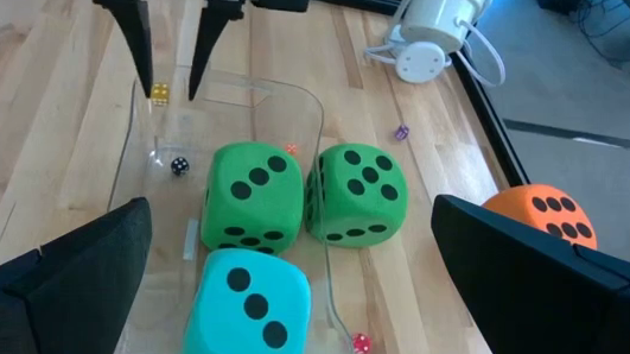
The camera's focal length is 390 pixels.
Query: If the camera's near clipping plane were pushed steadily outward, which of the small black die seen at (179, 165) or the teal die seen at (246, 334) would get clipped first?
Result: The teal die.
Query: For the tiny yellow die seen at (158, 96) to come late in a sideways sweep across the picture, which side should the sweep start on, left or right?
Result: Right.
Query: If this shot were printed on clear film and looked at from the front, would the small black die seen at (179, 165) appear on the right or left of the green die seen at (364, 190)?
Result: Left.
Query: A person stands opposite the camera, facing it. Is 'reach left from the green die seen at (364, 190)' the right advice for getting the teal die seen at (246, 334)?
Result: No.
Query: Would the small black die seen at (179, 165) get closer to the centre if the camera's view shifted left?
Result: Yes.
Query: Between the tiny yellow die seen at (158, 96) and the image centre, which has the larger pixel x-coordinate, the object or the centre?
Result: The centre.
